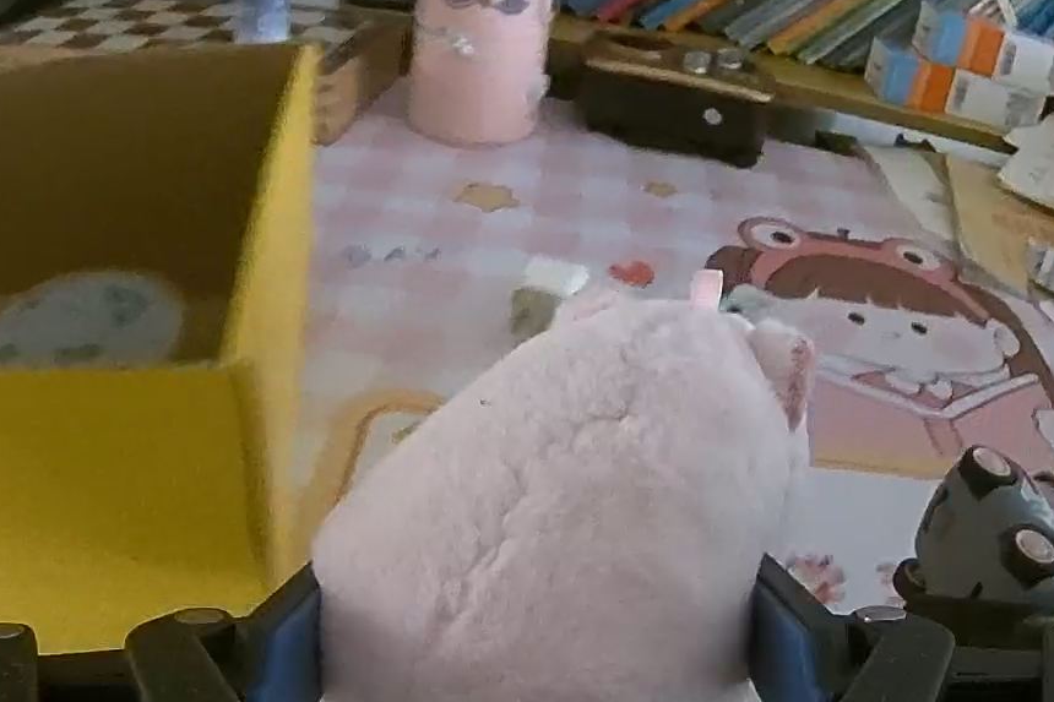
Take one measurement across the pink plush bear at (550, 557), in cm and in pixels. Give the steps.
Real size ~ 6.3 cm
Endpoints: (314, 545), (757, 568)
Apparent size = sqrt((757 - 314)**2 + (568 - 545)**2) = 444 px
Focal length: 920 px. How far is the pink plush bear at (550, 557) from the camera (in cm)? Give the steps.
Depth = focal length * real size / apparent size = 920 * 6.3 / 444 = 13.1 cm
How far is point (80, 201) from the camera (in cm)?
35.0
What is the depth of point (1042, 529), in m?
0.177
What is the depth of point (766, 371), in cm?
14.5
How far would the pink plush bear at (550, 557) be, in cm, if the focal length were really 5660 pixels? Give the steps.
Depth = focal length * real size / apparent size = 5660 * 6.3 / 444 = 80.3 cm
